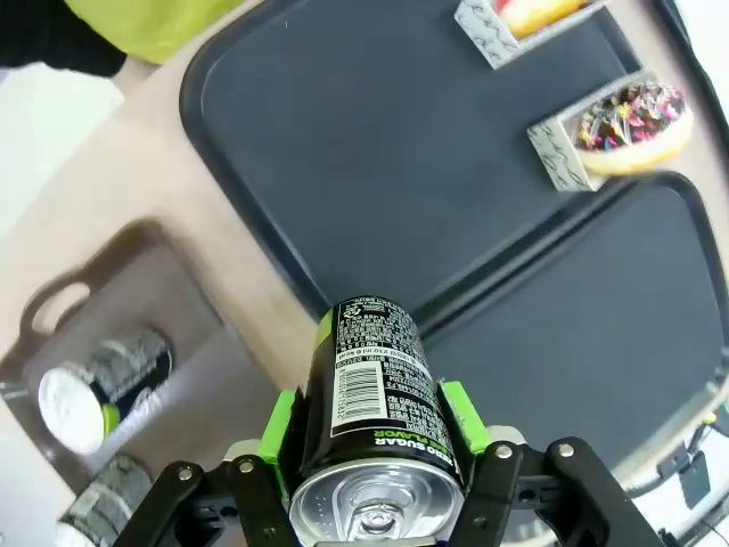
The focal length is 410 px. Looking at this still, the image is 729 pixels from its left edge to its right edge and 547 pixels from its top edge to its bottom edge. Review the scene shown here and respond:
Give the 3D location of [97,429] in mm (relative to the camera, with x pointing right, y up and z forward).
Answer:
(-158, -77, 191)

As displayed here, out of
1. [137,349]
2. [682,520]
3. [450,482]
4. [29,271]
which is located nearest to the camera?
[450,482]

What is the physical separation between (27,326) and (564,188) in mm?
455

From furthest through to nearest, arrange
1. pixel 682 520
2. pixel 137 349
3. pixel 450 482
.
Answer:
pixel 682 520, pixel 137 349, pixel 450 482

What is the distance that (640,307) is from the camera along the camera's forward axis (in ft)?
1.029

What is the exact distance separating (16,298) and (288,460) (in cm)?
36.2

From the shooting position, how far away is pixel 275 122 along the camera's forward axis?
0.880 feet

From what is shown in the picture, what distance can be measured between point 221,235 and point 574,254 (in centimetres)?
27.2

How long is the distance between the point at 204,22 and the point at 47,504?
54.9cm

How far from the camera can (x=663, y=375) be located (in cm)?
33.3

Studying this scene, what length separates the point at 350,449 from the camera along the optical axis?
0.098 meters

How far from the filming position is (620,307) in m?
0.312

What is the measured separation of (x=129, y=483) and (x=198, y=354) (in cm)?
14.2

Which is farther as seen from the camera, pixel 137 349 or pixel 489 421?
pixel 489 421

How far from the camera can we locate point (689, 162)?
0.285 m

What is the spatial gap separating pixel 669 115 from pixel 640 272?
162 mm

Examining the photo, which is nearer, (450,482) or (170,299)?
(450,482)

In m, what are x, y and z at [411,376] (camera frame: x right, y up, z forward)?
(0.013, -0.027, 0.131)

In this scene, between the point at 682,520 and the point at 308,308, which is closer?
the point at 308,308

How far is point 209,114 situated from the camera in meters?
0.264

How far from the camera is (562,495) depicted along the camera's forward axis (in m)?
0.091

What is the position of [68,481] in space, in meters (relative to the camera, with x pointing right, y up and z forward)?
(-0.317, -0.195, 0.314)

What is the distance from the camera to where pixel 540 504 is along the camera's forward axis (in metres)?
0.096
